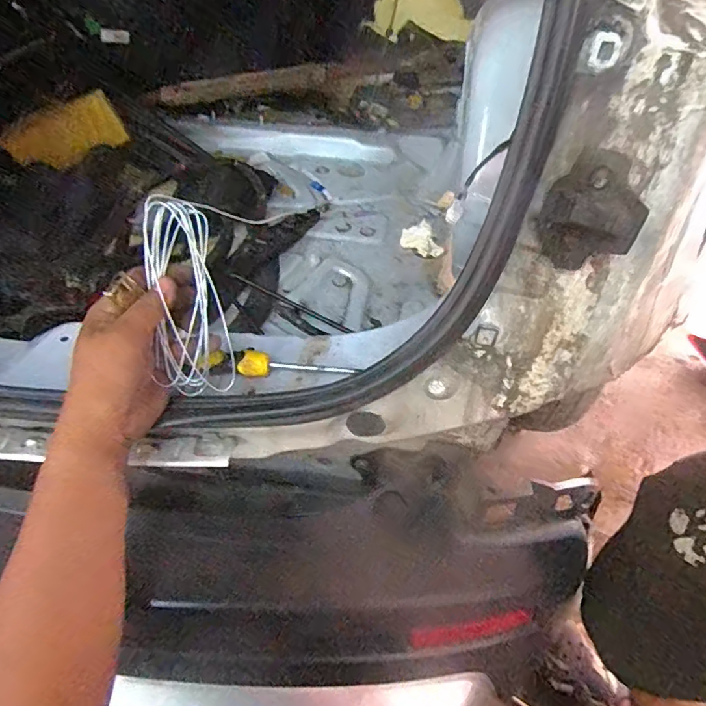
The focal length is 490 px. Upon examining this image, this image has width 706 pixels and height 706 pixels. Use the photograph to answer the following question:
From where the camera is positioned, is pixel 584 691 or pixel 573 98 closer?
pixel 573 98

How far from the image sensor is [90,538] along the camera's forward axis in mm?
380

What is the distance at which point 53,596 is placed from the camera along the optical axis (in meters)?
0.370

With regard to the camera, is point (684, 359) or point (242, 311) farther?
point (684, 359)

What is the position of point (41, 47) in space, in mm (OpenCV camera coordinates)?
(-549, -539, 871)

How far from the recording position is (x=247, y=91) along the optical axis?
123.2 cm

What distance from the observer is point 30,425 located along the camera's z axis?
0.472 metres

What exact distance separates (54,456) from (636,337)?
1.717 ft

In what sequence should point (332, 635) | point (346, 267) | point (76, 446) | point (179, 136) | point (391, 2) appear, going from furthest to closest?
point (391, 2), point (179, 136), point (346, 267), point (332, 635), point (76, 446)

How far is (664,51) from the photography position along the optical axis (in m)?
0.353

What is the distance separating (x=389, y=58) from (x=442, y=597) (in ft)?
4.985

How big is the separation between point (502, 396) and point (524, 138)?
0.244 metres

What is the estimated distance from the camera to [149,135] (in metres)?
1.163

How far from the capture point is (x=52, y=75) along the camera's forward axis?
3.047 feet

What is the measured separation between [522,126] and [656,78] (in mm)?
102

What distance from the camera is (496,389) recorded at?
1.619 feet

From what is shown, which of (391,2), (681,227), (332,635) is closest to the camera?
(681,227)

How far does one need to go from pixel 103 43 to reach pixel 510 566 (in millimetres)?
1159

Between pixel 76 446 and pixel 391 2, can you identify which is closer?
pixel 76 446

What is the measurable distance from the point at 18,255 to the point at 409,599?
2.646 ft

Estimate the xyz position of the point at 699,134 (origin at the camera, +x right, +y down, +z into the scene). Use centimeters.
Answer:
(27.1, -17.0, 38.6)

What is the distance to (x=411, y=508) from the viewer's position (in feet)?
1.890

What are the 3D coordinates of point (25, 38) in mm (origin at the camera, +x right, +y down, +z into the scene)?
(-546, -523, 822)
